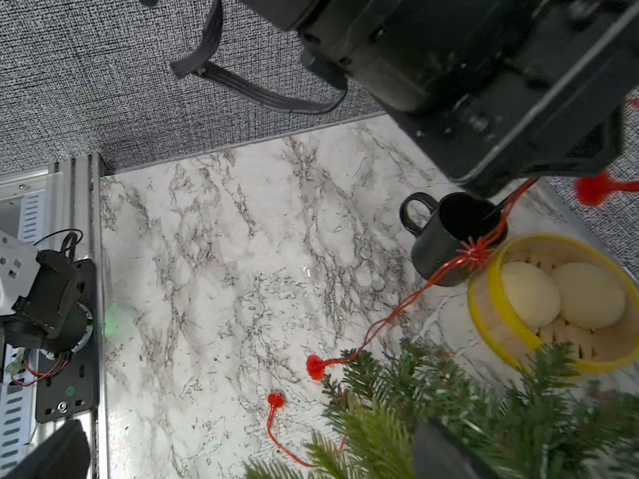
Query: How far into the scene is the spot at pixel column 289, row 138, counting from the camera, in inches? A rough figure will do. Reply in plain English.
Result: In this image, the depth of the spot at pixel column 289, row 138 is roughly 27 inches.
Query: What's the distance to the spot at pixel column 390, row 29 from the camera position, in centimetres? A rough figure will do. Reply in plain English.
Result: Seen from the camera, the spot at pixel column 390, row 29 lies at a depth of 10 centimetres.
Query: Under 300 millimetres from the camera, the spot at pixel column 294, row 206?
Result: no
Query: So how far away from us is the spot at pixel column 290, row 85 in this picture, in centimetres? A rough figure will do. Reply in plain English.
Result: The spot at pixel column 290, row 85 lies at roughly 66 centimetres from the camera.
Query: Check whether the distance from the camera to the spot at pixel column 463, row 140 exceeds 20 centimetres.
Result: no
